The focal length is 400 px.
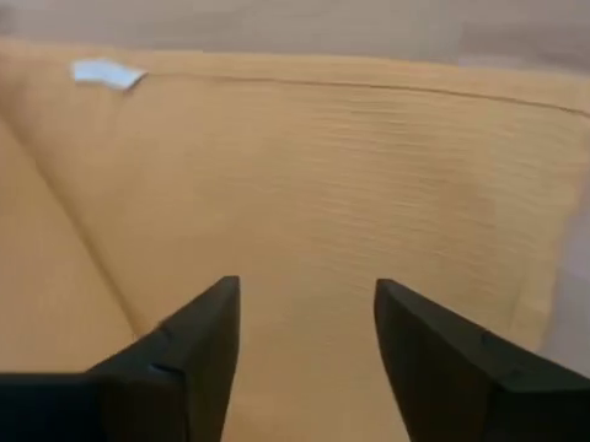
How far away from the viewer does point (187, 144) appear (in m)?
0.218

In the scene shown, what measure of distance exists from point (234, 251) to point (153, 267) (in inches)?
2.08

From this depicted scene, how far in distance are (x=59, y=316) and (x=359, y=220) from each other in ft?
0.587

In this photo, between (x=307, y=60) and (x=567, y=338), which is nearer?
(x=567, y=338)

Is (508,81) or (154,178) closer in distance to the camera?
(508,81)

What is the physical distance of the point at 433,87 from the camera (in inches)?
7.00

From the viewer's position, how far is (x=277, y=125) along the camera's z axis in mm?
201

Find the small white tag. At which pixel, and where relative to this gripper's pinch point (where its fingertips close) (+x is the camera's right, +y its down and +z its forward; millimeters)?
[106,74], offset (-122, -110, 131)

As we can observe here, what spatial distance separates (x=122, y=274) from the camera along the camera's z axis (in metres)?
0.229

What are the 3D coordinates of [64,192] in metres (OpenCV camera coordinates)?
(-0.149, -0.019, 0.248)

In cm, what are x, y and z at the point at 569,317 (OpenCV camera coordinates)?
(10.6, 3.7, 15.8)

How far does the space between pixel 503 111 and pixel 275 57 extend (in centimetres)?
10.9

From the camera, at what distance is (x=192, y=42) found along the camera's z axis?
221mm

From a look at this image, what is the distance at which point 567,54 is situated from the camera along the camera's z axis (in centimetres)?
16.2

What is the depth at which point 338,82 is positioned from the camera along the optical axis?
0.192 m

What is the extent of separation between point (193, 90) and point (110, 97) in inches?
2.41

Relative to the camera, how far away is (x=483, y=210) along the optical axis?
0.555ft

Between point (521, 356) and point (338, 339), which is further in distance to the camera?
point (338, 339)
